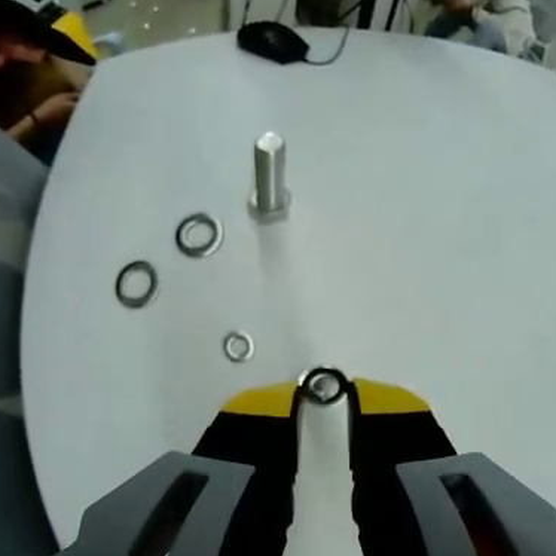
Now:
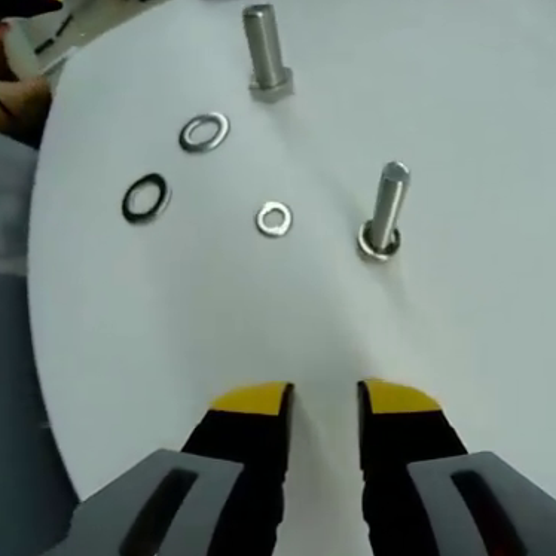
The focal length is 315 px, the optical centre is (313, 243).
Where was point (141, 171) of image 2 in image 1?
[137, 255]
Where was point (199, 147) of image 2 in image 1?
[193, 251]
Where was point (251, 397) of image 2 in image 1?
on the gripper
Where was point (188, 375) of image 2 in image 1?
[150, 445]
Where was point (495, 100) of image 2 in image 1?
[474, 260]
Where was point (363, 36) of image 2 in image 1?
[374, 156]
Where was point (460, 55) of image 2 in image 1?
[460, 199]
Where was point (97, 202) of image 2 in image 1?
[94, 267]
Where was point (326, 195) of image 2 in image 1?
[287, 337]
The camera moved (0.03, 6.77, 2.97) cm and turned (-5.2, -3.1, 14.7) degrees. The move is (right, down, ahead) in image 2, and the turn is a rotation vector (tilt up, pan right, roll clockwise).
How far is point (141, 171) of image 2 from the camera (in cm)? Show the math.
In image 1: (137, 255)
Lens distortion: too large to triangulate
Depth by eye ≈ 18.4 cm
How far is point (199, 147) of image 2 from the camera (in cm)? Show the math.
In image 1: (193, 251)
Lens distortion: too large to triangulate
Depth by eye ≈ 18.5 cm
